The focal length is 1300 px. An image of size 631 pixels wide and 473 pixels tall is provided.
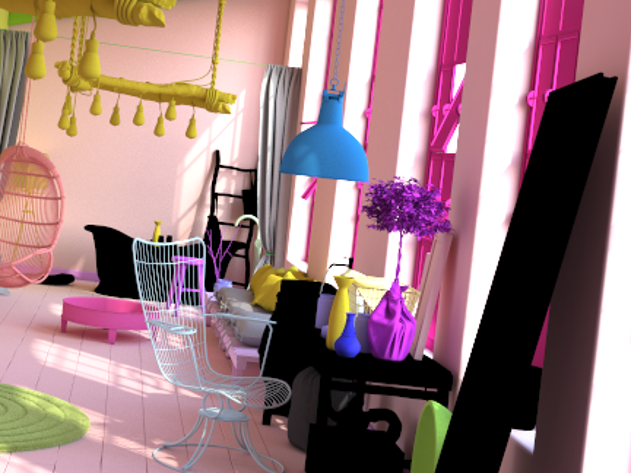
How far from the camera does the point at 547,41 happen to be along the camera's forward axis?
21.2 ft

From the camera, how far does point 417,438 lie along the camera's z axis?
254 inches

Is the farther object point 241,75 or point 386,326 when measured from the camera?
point 241,75

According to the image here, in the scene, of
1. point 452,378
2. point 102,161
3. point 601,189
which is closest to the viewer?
point 601,189

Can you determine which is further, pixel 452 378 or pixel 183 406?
pixel 183 406

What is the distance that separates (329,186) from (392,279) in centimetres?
269

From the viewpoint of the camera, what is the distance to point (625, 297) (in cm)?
492

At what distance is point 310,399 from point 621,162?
3.60 m

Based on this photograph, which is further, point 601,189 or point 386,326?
point 386,326

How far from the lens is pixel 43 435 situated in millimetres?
7342

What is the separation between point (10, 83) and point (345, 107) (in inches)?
170

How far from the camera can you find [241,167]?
15686 millimetres

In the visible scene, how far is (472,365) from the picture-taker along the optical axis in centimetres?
568

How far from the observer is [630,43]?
4857mm

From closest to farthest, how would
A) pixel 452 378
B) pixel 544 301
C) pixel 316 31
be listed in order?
pixel 544 301 < pixel 452 378 < pixel 316 31

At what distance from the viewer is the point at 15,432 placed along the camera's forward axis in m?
7.32

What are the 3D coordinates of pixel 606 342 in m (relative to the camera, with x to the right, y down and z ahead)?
(1.05, 0.38, 4.93)

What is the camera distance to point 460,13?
324 inches

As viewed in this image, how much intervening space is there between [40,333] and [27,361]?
4.56ft

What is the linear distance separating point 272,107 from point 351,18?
286 cm

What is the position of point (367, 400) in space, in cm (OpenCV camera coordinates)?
(33, 109, 882)

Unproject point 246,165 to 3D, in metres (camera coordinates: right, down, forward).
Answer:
(-0.84, -0.86, 15.69)

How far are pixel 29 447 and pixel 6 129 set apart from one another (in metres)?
6.80
